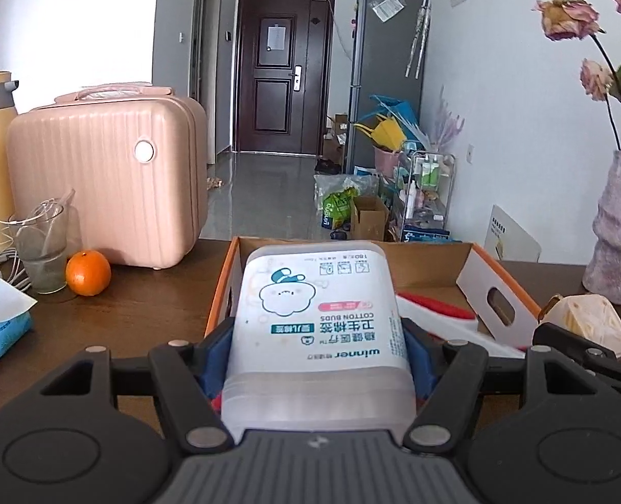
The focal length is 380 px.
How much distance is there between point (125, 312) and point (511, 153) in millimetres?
1423

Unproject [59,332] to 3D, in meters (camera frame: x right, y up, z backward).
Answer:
(-0.295, -0.098, -0.374)

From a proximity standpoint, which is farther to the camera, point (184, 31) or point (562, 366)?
point (184, 31)

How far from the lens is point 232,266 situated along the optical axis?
0.426m

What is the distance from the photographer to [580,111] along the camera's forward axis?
0.852 metres

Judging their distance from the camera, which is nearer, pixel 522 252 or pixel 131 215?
pixel 131 215

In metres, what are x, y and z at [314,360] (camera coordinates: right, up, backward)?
(0.001, -0.034, -0.116)

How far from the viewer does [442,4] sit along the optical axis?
2.091 metres

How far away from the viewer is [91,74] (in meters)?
2.301

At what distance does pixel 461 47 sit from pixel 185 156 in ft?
6.519

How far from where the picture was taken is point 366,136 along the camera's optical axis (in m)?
2.873

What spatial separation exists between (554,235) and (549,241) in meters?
0.036

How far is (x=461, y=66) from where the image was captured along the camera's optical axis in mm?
1846

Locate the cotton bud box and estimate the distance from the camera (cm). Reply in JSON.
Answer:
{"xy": [315, 311], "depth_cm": 13.0}

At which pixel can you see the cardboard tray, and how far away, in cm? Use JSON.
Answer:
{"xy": [496, 295], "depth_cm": 43.2}

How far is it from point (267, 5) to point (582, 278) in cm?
464.6

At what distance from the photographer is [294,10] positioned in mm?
3946

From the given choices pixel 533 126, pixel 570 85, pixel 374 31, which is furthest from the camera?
pixel 374 31

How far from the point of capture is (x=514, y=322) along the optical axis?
386 millimetres
